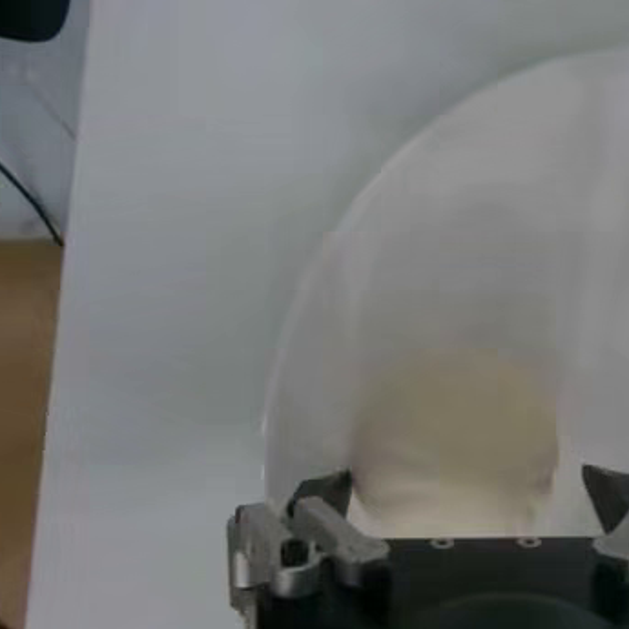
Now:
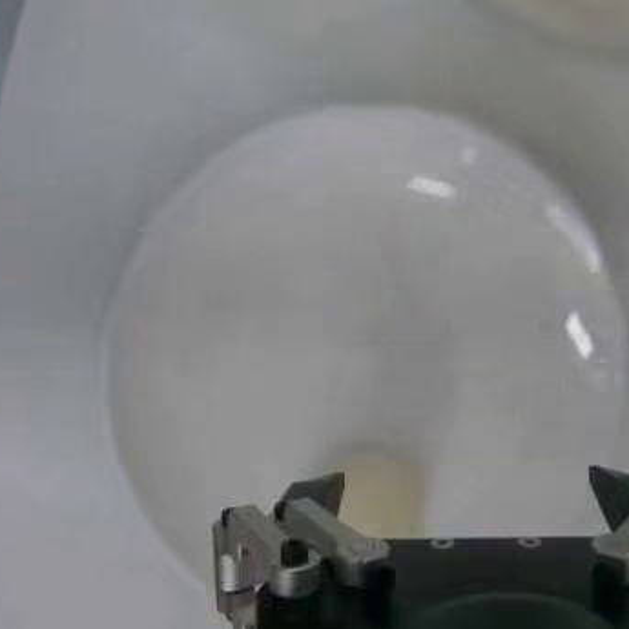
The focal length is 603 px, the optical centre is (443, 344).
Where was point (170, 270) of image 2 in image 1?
[334, 348]
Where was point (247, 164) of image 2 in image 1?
[430, 176]
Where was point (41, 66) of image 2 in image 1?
[128, 77]
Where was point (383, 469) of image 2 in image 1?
out of view
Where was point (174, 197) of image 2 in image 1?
[331, 240]
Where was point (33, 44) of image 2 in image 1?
[115, 47]
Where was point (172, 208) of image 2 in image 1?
[330, 256]
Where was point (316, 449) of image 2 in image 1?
hidden
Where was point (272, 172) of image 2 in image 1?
[466, 182]
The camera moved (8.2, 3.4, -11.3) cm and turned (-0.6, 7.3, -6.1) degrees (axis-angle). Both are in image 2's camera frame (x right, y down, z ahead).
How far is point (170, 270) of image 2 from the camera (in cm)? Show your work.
In image 1: (334, 348)
Lens distortion: small
Without the rotation = (334, 348) rotated by (0.6, -7.3, 6.1) degrees = (253, 326)
Shift in x = 253 − 170 = 83 px
Pixels from centre = 253 − 443 = -190 px
Depth = (focal length × move right − pixels from centre × move ahead) ÷ shift = (603 × 8.2 − (-190) × (-11.3)) ÷ 83 = (4944.6 − 2147) ÷ 83 = 2797.6 ÷ 83 = 33.7 cm
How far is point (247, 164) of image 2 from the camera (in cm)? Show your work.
In image 1: (430, 176)
Lens distortion: small
Without the rotation = (430, 176) rotated by (0.6, -7.3, 6.1) degrees = (371, 163)
Shift in x = 371 − 247 = 124 px
Pixels from centre = 371 − 443 = -72 px
Depth = (focal length × move right − pixels from centre × move ahead) ÷ shift = (603 × 8.2 − (-72) × (-11.3)) ÷ 124 = (4944.6 − 813.6) ÷ 124 = 4131 ÷ 124 = 33.3 cm
